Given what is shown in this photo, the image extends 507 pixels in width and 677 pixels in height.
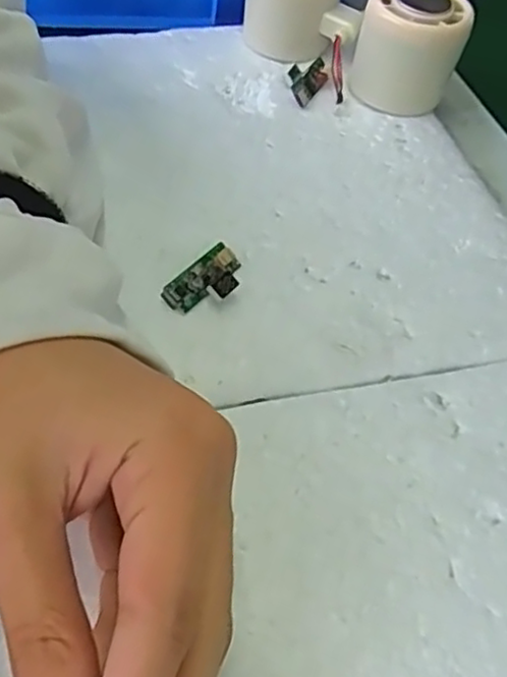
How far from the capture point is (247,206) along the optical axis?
331 mm

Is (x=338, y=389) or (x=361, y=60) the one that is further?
(x=361, y=60)

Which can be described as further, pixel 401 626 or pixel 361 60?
pixel 361 60

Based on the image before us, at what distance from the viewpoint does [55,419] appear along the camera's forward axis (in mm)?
176

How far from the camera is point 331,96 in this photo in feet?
1.276

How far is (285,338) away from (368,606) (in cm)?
10.6

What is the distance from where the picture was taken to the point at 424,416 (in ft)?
0.899

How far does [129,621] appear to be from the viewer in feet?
0.518

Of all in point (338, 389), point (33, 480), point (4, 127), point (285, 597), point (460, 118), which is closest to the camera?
point (33, 480)

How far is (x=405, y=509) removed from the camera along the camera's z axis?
0.817 ft

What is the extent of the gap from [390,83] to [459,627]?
0.990ft

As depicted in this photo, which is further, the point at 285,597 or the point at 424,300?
the point at 424,300

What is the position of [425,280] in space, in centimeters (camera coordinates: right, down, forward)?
(7.7, -2.7, 31.3)

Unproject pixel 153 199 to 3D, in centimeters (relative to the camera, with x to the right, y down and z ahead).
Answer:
(-4.8, -6.7, 32.2)

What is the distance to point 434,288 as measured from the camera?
0.311 meters

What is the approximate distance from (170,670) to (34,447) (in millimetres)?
61

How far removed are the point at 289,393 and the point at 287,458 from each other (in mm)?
29

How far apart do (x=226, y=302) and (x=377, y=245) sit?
0.080 meters

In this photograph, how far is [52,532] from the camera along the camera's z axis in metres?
0.170

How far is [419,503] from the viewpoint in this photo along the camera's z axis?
25.1 cm

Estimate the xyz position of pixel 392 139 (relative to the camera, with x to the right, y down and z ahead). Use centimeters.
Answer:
(7.6, -10.9, 37.3)

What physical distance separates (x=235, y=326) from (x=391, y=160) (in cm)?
14.1

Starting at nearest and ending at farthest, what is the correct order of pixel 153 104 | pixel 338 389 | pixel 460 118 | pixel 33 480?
pixel 33 480 < pixel 338 389 < pixel 153 104 < pixel 460 118
